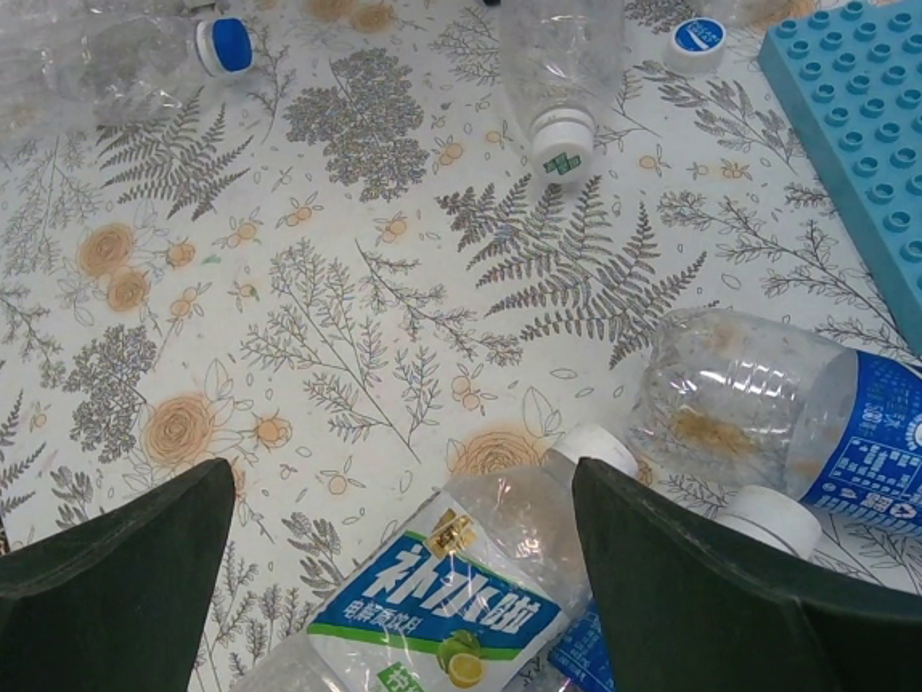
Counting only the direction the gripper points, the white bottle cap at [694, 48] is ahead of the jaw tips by 283 mm.
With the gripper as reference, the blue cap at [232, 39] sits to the left.
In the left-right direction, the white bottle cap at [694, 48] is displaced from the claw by 157 mm right.
